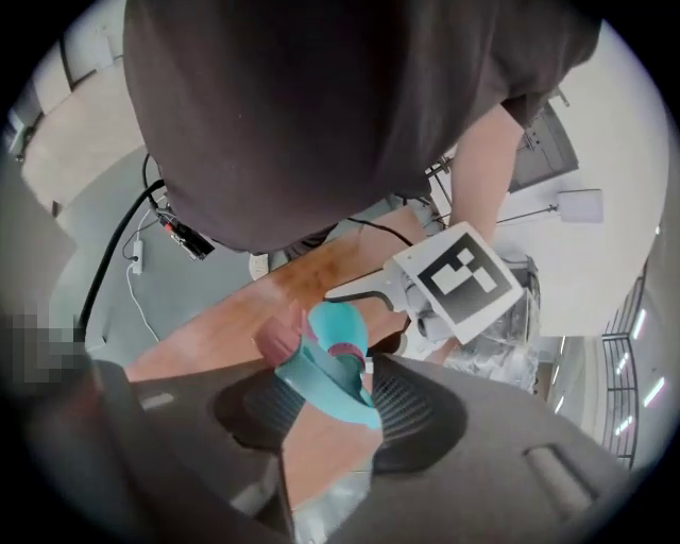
In this picture, how far from the camera is point (370,230) in metres? Round it.
0.44 m

Distance of point (255,296) from the lens in metres? Round it.
0.29 m

Point (341,305) vs point (339,276), which is nearer the lens?
point (341,305)

Which object, point (483,326) or point (371,309), has more distance to the camera?
point (371,309)

